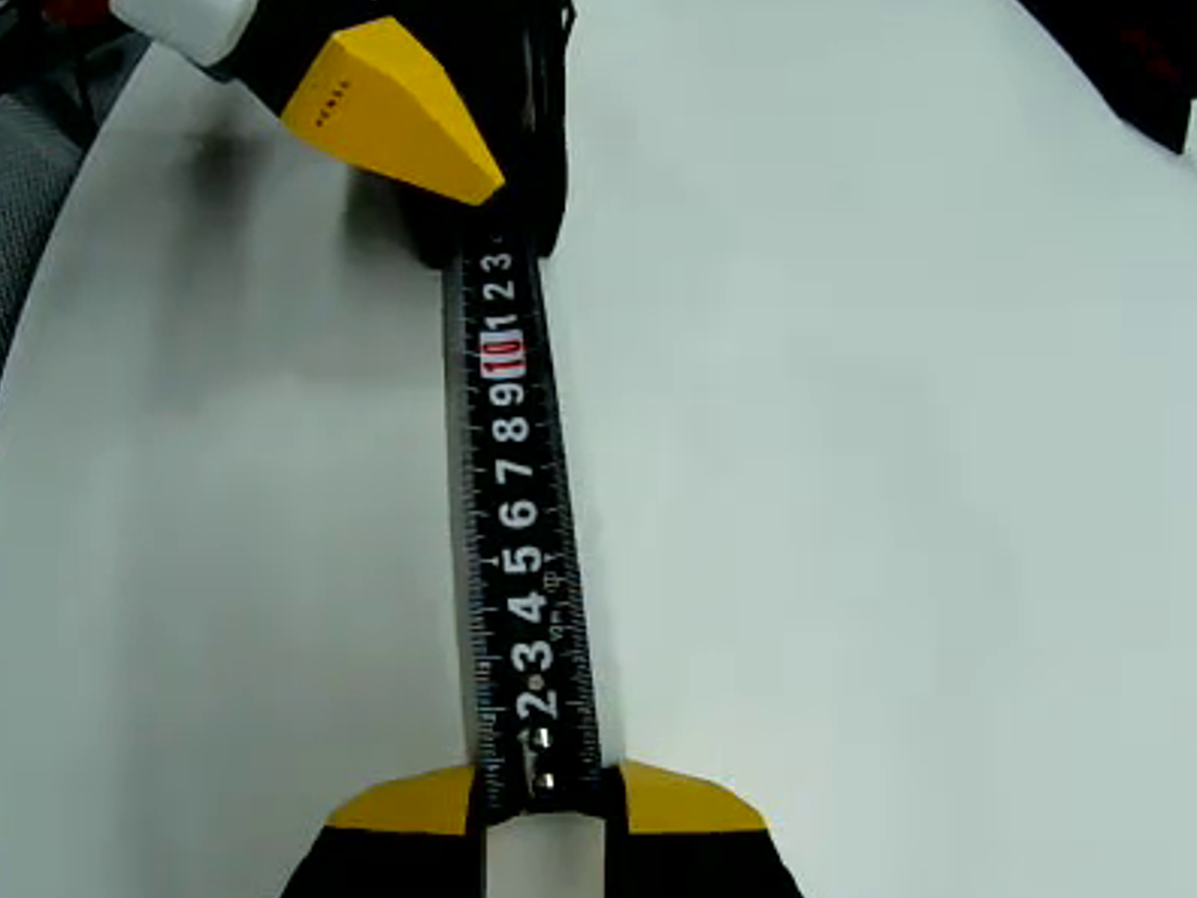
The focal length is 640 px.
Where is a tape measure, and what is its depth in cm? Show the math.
Location: (524, 630)
Edge pixels: (462, 530), (573, 519)
Span in pixels = √((573 − 462)² + (530 − 519)²) = 112 px
True span ≈ 2.2 cm
Distance from the camera = focal length × true span / span in pixels = 640 × 2.2 / 112 = 12.6 cm
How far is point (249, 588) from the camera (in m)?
0.142
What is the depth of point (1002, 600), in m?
0.133
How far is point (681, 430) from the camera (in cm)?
15.4
